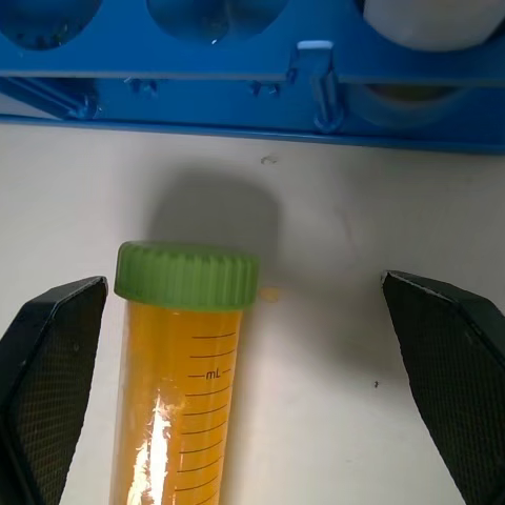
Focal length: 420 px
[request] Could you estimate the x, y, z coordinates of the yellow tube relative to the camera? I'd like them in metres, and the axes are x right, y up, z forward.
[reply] -0.005, -0.023, 0.094
